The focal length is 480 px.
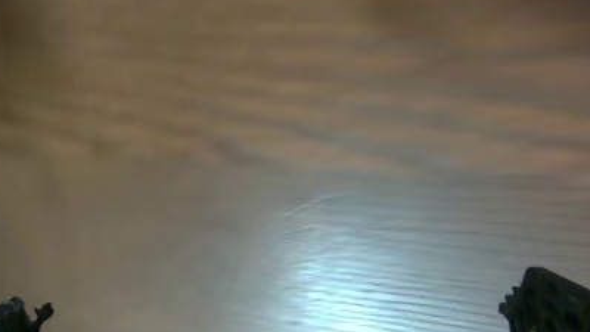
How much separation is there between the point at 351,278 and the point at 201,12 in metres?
0.154

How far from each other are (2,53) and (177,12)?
5.14 inches

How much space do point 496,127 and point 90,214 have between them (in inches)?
8.90

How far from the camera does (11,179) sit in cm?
29.9

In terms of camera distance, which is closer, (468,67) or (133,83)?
(468,67)

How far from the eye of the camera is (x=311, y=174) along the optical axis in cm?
23.7

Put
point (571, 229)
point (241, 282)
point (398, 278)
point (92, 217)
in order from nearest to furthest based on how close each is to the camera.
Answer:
point (571, 229)
point (398, 278)
point (241, 282)
point (92, 217)

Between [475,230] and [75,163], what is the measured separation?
0.223 m

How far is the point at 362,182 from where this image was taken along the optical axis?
23.0 centimetres

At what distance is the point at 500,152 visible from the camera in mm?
210

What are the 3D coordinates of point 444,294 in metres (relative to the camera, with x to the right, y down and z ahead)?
(0.068, 0.058, 0.226)

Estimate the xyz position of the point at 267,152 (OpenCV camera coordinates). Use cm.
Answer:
(-1.4, -0.7, 24.2)

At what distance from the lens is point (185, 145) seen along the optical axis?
256 millimetres

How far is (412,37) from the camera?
214 millimetres

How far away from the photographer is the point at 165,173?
262mm

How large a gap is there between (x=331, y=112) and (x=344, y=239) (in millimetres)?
62

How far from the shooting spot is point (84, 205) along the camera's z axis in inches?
11.14

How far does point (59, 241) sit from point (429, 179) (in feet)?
0.739

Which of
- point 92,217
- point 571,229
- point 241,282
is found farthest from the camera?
point 92,217

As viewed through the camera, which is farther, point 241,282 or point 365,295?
point 241,282

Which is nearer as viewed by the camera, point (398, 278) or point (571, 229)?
point (571, 229)

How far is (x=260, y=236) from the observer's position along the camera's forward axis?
0.250m

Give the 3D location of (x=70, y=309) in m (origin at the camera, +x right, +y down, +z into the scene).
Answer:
(-0.144, 0.092, 0.298)
